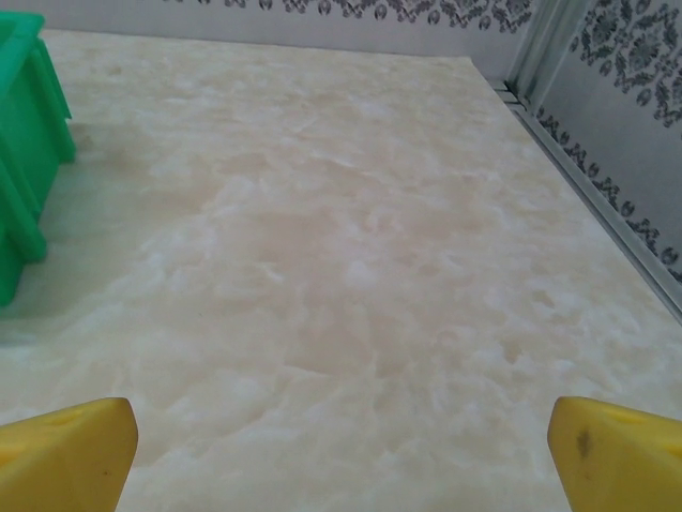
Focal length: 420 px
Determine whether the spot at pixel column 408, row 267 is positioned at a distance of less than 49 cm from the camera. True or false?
True.

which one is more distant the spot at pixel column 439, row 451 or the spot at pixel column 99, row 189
The spot at pixel column 99, row 189.

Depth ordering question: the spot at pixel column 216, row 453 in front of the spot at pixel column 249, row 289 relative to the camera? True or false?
True.

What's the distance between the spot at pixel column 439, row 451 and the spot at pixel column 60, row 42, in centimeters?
About 47.1 cm.

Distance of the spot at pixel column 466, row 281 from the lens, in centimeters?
About 25.0 cm.

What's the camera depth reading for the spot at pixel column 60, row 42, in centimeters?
About 39.5 cm.

